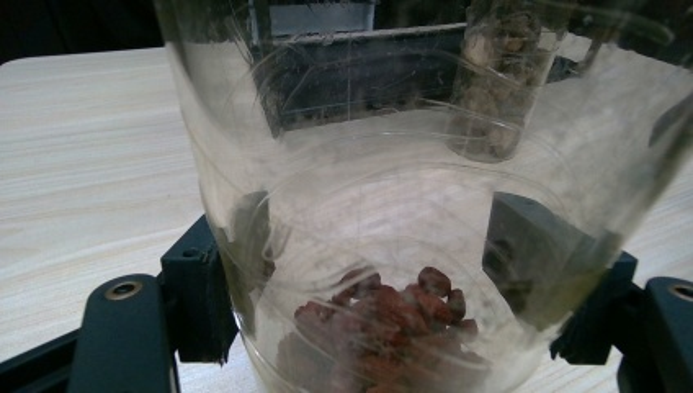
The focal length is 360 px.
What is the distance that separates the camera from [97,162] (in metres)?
0.245

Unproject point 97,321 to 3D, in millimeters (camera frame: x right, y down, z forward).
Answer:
(-40, 20, 57)

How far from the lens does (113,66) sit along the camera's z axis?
407 millimetres

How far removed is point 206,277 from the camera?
2.78 inches

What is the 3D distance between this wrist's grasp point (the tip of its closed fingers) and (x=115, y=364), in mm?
78

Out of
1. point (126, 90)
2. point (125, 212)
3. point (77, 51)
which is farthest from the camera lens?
point (77, 51)

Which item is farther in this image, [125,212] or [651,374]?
[125,212]

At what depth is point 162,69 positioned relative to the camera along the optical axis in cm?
40.2

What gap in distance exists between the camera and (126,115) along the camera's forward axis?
0.999 feet

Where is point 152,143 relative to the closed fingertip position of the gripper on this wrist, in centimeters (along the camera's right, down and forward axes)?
(-15.7, -4.7, 15.6)

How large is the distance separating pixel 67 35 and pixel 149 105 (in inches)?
58.73

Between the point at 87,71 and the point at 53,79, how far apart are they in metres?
0.035

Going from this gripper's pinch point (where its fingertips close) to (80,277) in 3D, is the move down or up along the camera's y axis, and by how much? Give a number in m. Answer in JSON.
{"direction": "down", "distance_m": 0.033}

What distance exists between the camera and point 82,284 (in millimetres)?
167

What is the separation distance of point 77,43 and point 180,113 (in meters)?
1.589

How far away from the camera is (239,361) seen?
0.421 feet

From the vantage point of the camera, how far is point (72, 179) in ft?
0.752

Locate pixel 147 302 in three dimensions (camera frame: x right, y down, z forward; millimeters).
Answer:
(-35, 19, 63)

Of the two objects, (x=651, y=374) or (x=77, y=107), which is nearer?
(x=651, y=374)

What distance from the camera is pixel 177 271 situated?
7.0cm

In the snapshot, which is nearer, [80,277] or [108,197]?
[80,277]

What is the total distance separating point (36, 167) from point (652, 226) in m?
0.398

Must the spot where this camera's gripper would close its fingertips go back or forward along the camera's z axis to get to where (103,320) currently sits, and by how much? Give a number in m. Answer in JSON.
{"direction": "back", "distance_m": 0.055}

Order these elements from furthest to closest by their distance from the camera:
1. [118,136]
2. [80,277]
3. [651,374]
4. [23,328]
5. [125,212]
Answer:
[118,136] > [125,212] > [80,277] > [23,328] > [651,374]

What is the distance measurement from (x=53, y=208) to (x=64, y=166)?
48 millimetres

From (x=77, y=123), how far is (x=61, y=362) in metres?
0.300

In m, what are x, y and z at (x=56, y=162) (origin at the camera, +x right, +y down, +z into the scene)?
(-0.200, -0.023, 0.243)
